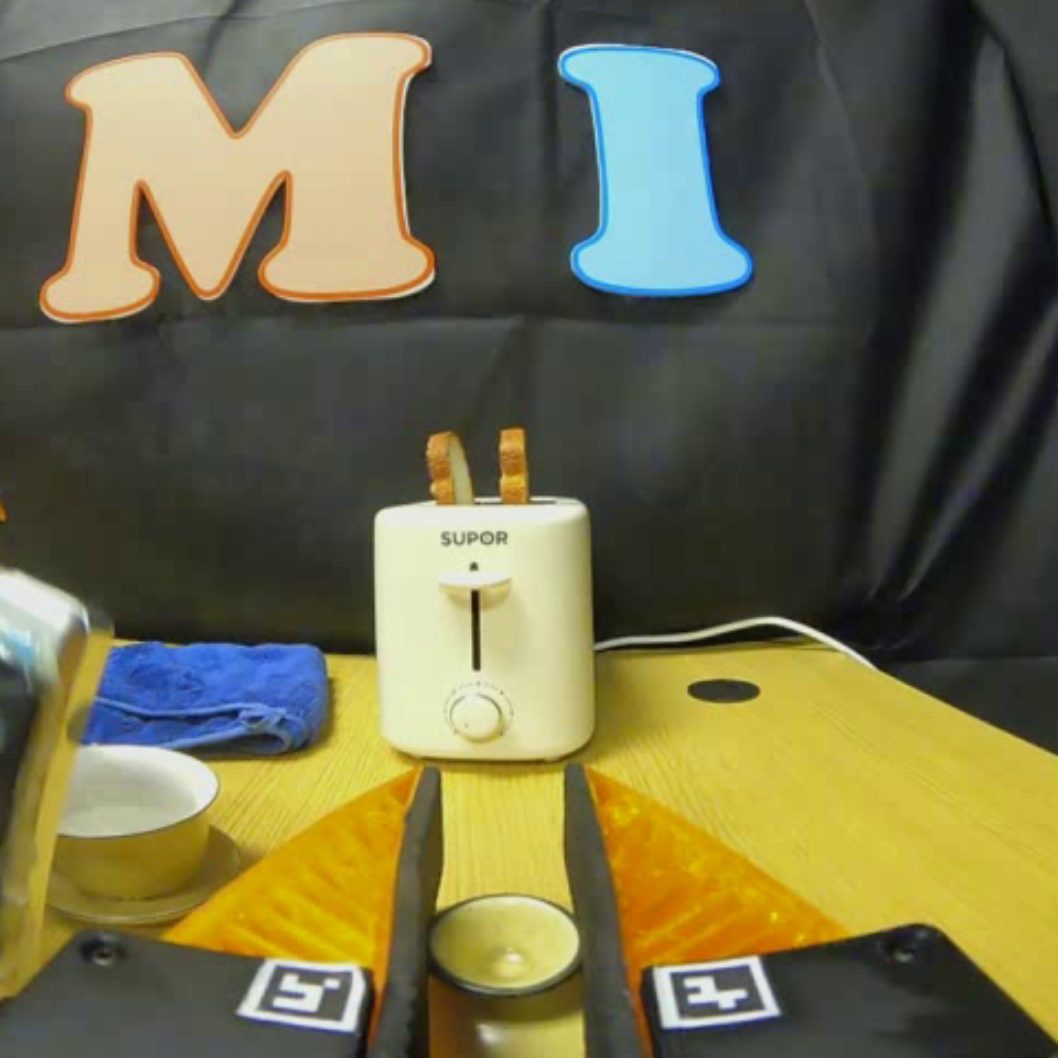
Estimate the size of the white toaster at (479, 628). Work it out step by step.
Actual size ≈ 12.7 cm
Endpoints: (375, 630), (591, 627)
Size in the image = sqrt((591 - 375)^2 + (630 - 627)^2) = 216 px
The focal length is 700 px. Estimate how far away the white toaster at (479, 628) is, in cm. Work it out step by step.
Distance from the camera = focal length * actual size / size in the image = 700 * 12.7 / 216 = 41.2 cm
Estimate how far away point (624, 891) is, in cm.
9.0
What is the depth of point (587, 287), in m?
0.62
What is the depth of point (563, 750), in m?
0.39
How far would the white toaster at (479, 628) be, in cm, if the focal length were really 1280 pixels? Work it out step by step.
Distance from the camera = focal length * actual size / size in the image = 1280 * 12.7 / 216 = 75.3 cm
